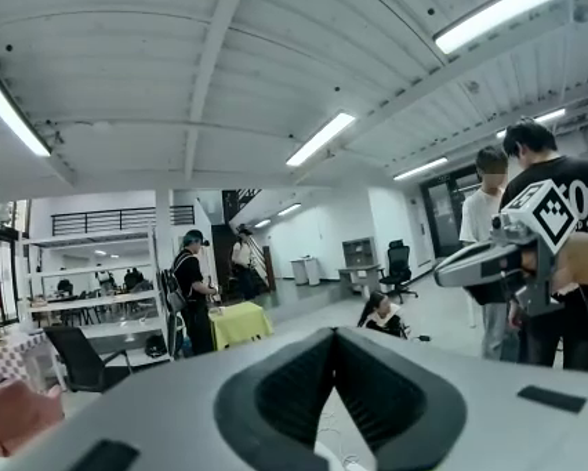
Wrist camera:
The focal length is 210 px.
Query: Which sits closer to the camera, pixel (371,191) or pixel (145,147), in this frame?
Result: pixel (145,147)
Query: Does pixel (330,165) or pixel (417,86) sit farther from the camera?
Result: pixel (330,165)
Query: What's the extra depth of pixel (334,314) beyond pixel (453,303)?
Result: about 101 cm
